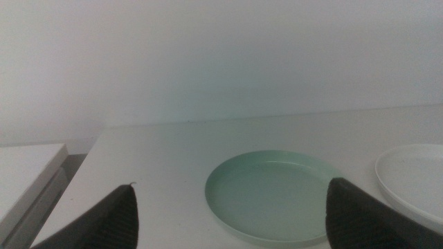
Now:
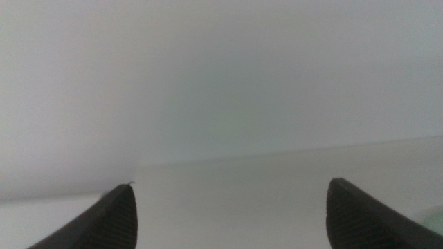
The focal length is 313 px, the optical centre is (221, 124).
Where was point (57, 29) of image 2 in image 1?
out of view
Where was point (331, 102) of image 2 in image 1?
[290, 64]
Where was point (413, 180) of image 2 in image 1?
[366, 134]
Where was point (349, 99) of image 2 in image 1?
[306, 62]
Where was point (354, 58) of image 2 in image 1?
[309, 20]
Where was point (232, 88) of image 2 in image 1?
[195, 42]
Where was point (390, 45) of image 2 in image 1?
[340, 9]
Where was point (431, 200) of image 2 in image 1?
[383, 146]
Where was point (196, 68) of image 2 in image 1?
[161, 19]
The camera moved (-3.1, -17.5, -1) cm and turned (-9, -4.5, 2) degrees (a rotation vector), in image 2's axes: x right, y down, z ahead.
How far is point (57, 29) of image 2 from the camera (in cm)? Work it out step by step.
Same point in image 1: out of view, so can't triangulate
Depth by eye ≈ 50.5 cm
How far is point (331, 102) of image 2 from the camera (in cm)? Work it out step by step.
Same point in image 1: (290, 64)
Lens distortion: small
Without the rotation = (290, 64) rotated by (9, 4.5, -2) degrees = (317, 6)
Parallax in y = 6 − 102 = -96 px
Pixels from centre = 6 − 124 = -118 px
Depth = (focal length × move down − pixels from centre × move ahead) ÷ parallax = (313 × (-17.5) − (-118) × (-1)) ÷ (-96) = (-5477.5 − 118) ÷ (-96) = -5595.5 ÷ (-96) = 58.3 cm
